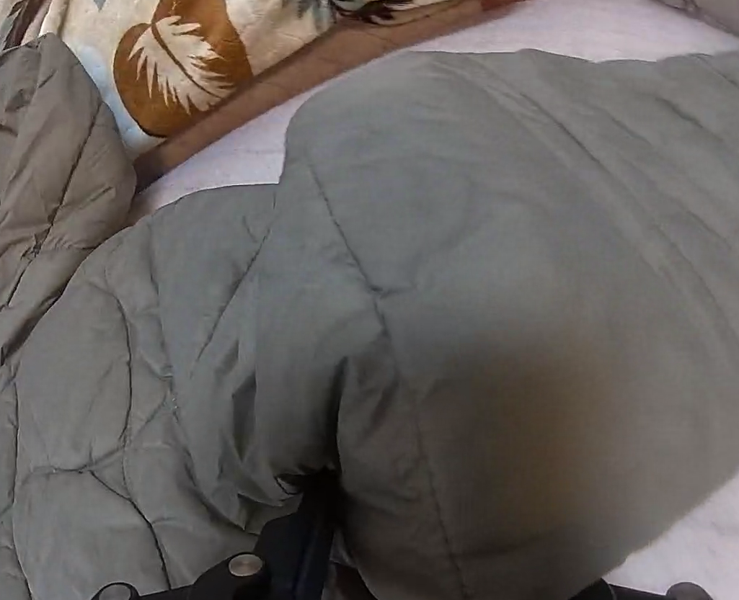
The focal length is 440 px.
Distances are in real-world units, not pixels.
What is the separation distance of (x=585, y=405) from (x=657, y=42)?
1.035 feet

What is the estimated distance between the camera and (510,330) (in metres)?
0.071

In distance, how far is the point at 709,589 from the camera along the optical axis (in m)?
0.075

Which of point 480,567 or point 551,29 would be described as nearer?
point 480,567

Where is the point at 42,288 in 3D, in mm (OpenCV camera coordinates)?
(-208, -16, 227)

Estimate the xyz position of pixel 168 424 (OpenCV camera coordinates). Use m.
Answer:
(-0.072, 0.042, 0.141)

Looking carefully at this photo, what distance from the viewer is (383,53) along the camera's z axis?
316mm

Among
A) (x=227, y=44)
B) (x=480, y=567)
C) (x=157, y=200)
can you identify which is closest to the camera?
(x=480, y=567)

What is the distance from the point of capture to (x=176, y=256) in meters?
0.182

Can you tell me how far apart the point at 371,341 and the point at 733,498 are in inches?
4.53

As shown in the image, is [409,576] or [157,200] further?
[157,200]

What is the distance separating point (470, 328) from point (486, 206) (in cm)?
2.7

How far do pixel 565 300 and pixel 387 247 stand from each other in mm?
34

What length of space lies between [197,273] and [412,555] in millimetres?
137

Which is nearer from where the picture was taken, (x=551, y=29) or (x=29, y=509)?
(x=29, y=509)

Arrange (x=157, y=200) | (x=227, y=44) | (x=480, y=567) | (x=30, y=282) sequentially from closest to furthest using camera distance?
(x=480, y=567) → (x=30, y=282) → (x=227, y=44) → (x=157, y=200)

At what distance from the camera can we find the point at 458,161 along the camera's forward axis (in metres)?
0.091

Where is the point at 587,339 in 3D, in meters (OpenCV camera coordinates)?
(0.038, 0.006, 0.071)

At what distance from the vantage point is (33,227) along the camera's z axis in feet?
0.751

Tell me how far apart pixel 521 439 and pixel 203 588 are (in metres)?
0.059

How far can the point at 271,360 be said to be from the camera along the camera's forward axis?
0.090 m

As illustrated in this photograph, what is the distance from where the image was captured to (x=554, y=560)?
59mm

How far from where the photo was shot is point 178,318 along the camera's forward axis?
0.161 metres
